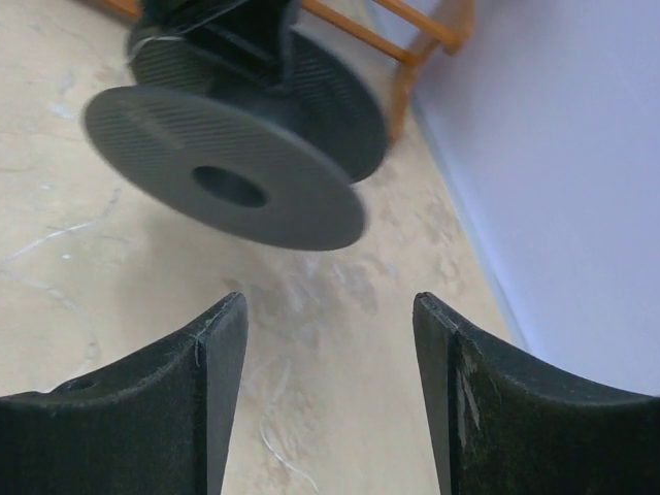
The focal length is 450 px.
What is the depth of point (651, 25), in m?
0.425
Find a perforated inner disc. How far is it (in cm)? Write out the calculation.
Location: (231, 169)
Opposite edges: (85, 109), (364, 226)
Apparent size = sqrt((364 - 85)^2 + (226 - 109)^2) = 303 px
Physical size: about 18.4 cm
Depth = focal length * physical size / apparent size = 450 * 18.4 / 303 = 27.3 cm
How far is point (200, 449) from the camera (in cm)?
9.6
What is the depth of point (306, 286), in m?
0.481
